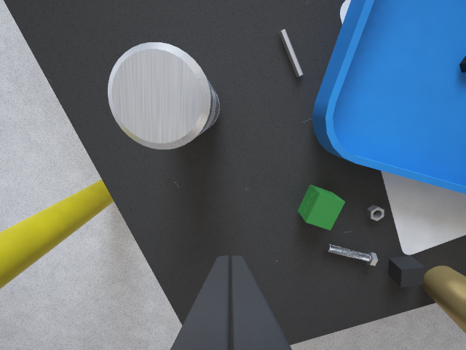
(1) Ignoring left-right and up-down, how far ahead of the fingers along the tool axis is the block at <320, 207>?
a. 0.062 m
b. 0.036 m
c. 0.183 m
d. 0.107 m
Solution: d
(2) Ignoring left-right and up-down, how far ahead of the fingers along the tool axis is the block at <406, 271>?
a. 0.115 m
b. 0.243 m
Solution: a
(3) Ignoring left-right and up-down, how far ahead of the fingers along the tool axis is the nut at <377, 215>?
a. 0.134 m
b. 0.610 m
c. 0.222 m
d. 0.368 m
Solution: a
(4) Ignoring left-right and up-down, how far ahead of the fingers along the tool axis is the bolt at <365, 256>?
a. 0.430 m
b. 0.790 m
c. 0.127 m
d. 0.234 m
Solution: c
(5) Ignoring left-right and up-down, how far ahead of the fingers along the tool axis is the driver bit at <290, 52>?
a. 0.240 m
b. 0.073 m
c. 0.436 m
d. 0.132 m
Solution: d
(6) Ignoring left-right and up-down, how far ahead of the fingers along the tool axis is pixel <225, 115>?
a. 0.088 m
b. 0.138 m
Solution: b
